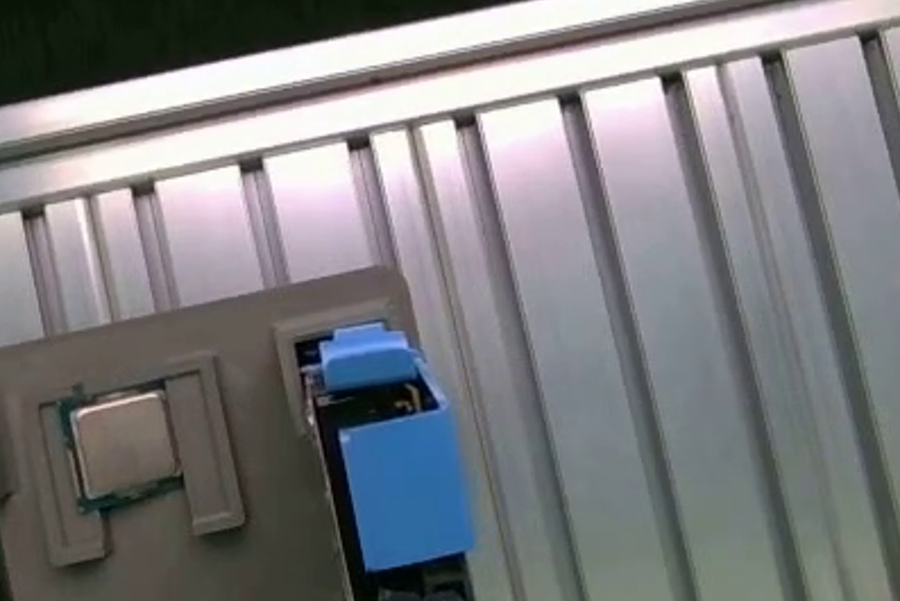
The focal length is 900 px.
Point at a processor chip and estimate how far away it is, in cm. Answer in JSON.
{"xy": [121, 447], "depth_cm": 29.4}
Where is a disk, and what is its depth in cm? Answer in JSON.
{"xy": [400, 479], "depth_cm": 16.1}
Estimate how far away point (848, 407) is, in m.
0.324
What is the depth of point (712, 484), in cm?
32.0
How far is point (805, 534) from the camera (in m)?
0.320
